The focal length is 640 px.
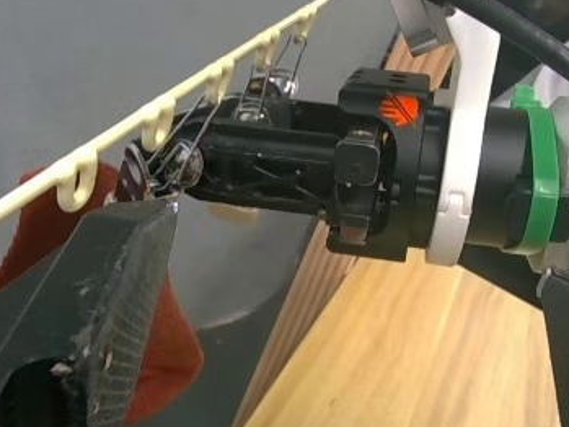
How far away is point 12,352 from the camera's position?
64mm

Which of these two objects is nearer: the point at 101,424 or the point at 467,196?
the point at 101,424

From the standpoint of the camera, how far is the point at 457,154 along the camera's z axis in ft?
0.64

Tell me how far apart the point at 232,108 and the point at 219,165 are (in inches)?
0.77

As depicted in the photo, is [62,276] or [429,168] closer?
[62,276]

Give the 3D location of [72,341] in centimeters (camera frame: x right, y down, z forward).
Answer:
(-2.1, 1.3, 6.5)

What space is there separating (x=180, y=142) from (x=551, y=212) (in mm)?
118

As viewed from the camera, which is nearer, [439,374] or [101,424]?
[101,424]

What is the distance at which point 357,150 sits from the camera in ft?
0.63

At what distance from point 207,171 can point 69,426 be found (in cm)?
14.5

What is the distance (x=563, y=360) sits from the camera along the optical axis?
0.324ft

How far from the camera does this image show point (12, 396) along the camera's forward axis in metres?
0.06

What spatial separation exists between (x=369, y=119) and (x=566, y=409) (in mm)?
124

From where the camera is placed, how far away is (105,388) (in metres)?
0.07

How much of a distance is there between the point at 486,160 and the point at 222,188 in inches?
3.35

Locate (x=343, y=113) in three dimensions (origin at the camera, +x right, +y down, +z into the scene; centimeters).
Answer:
(1.9, -3.2, 20.8)

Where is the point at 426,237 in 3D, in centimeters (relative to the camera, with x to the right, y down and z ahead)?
(4.6, 0.8, 21.0)

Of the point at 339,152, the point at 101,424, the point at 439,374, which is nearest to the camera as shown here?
the point at 101,424

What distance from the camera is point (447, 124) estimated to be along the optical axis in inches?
7.88

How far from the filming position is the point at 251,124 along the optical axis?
205 mm

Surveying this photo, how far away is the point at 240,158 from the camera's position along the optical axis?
0.666 feet

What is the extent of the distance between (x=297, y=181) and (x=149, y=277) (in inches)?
4.71

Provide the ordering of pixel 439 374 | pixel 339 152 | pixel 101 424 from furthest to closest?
pixel 439 374
pixel 339 152
pixel 101 424
